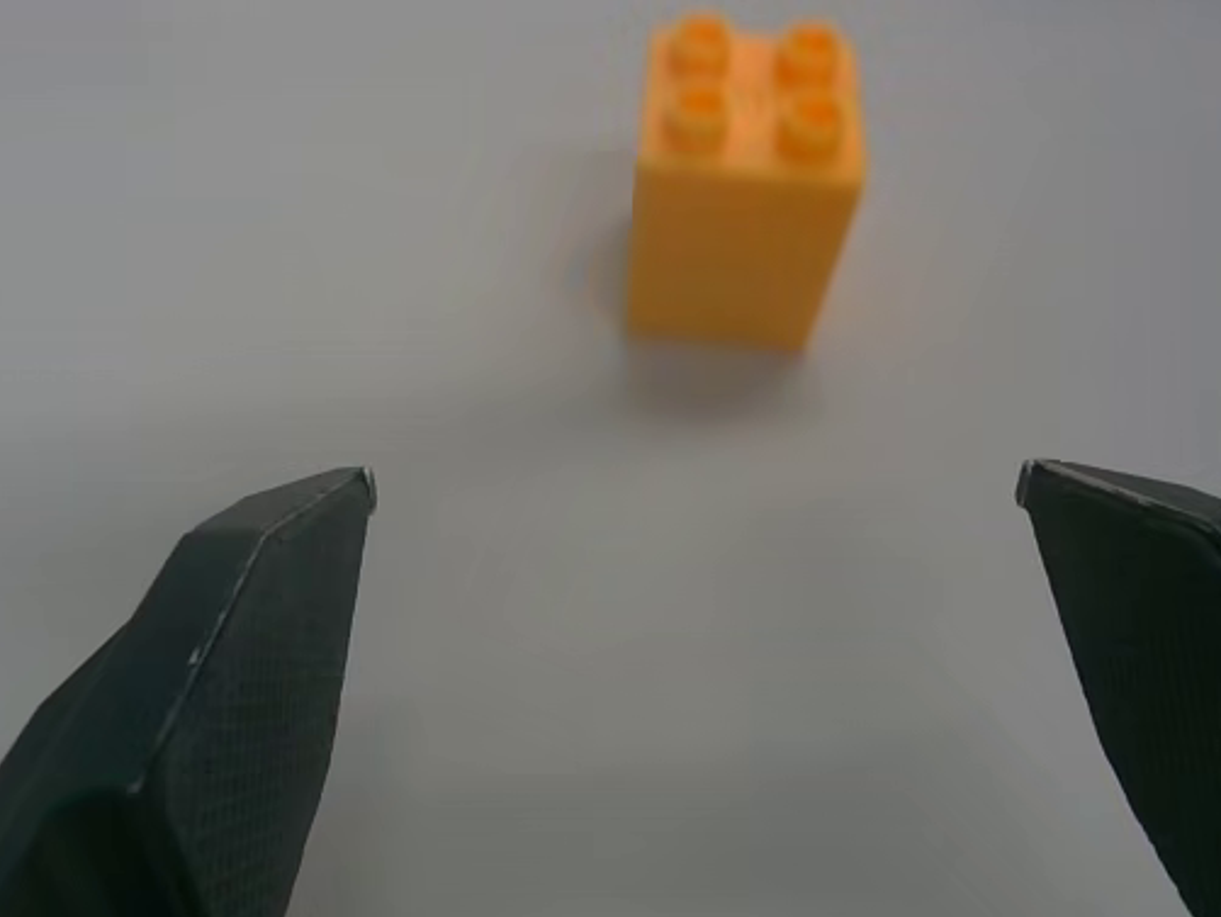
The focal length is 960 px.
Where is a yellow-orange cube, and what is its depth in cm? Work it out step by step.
Pixel: (752, 176)
Opposite edges: (736, 347), (761, 34)
Apparent size = √((761 - 736)² + (347 - 34)²) = 314 px
Physical size ≈ 4.8 cm
Depth = focal length × physical size / apparent size = 960 × 4.8 / 314 = 14.7 cm
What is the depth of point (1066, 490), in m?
0.092
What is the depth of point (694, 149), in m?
0.135
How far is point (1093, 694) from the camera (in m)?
0.086
